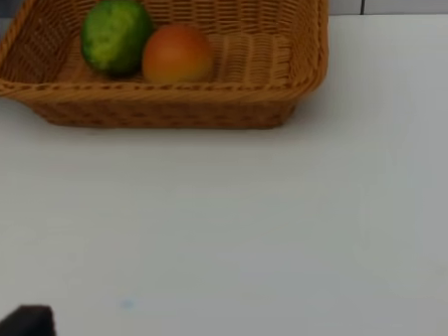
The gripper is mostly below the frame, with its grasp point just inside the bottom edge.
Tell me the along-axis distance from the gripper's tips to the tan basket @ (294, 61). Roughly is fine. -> 45 cm
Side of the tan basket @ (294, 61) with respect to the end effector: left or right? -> right
